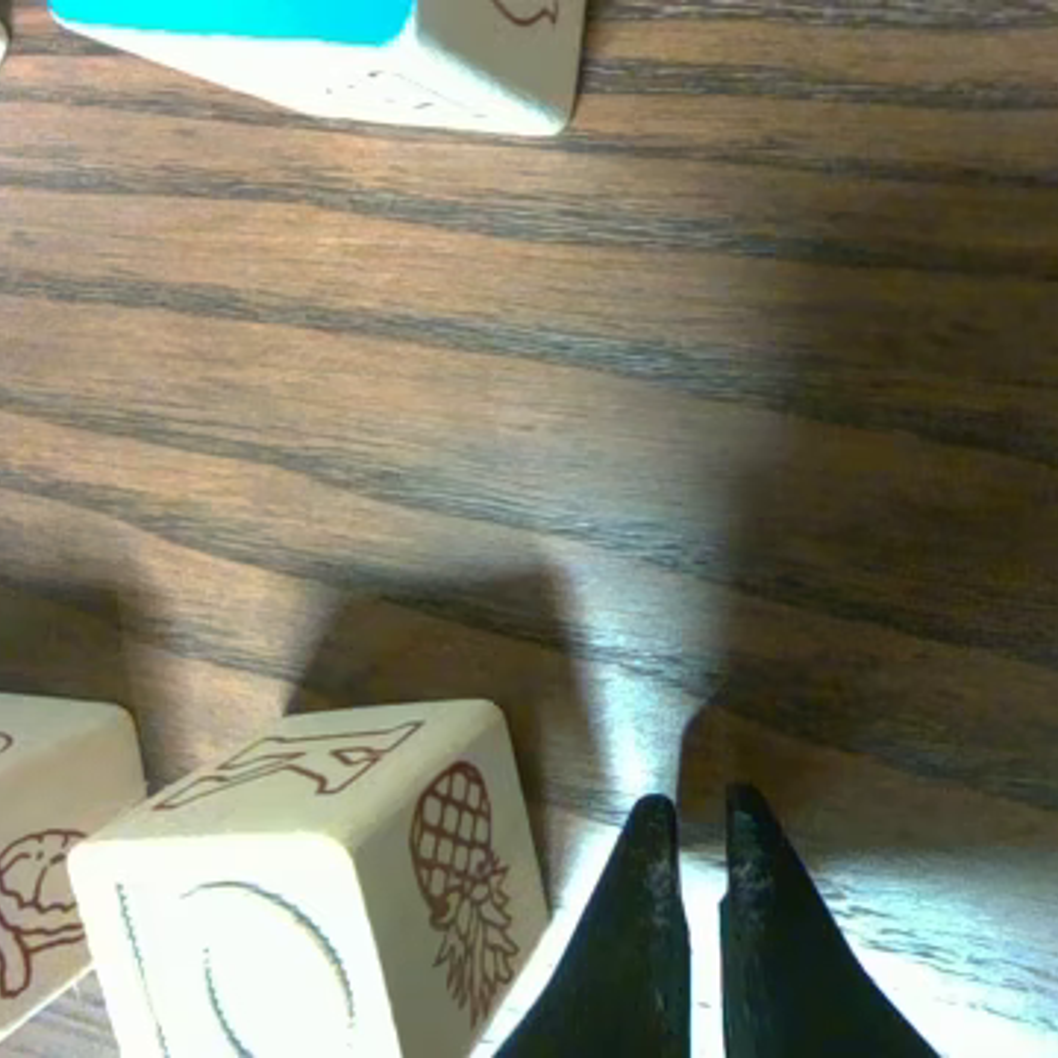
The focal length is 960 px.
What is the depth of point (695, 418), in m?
0.093
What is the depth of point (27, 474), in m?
0.115
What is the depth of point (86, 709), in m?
0.116
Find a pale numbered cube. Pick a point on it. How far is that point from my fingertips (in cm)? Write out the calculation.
Where the fingertips would meet: pixel (669, 874), depth: about 9.5 cm
Pale numbered cube: pixel (312, 894), depth: about 7.7 cm
Forward = object depth - fingertip depth = 7.7 - 9.5 = -1.8 cm
Right of the fingertips: about -2.9 cm
Down from the fingertips: about -0.5 cm
Straight-line distance = sqrt(forward^2 + right^2 + down^2) = sqrt((-1.8)^2 + (-2.9)^2 + (-0.5)^2) = 3.4 cm
